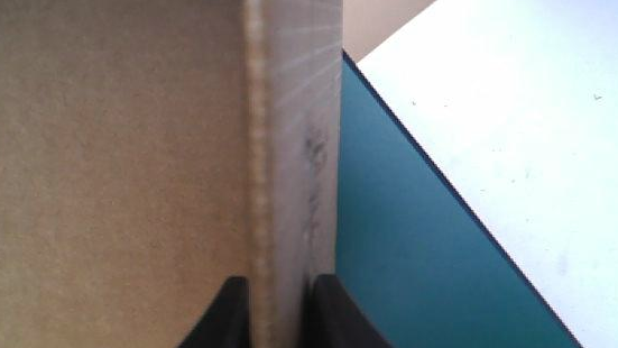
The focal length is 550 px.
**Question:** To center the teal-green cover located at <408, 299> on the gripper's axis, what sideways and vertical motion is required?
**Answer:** Move 59mm to the right and 69mm down.

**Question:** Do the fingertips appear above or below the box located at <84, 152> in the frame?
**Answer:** In the frame, the fingertips are below the box located at <84, 152>.

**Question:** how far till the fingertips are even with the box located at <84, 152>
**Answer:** Something like 68mm.

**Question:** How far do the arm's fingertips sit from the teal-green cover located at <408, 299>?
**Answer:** It's 142mm.

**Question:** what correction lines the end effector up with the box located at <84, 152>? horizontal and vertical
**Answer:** That's 63mm to the left and 15mm up.

